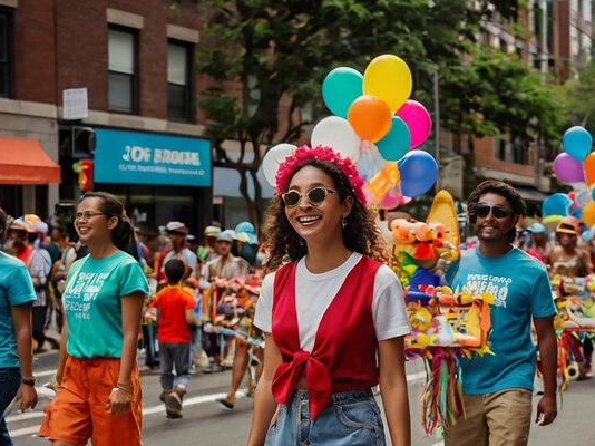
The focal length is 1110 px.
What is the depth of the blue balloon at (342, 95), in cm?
767.6
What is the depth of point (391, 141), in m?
7.363
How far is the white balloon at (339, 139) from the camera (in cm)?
718.4
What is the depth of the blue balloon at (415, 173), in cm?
747.5
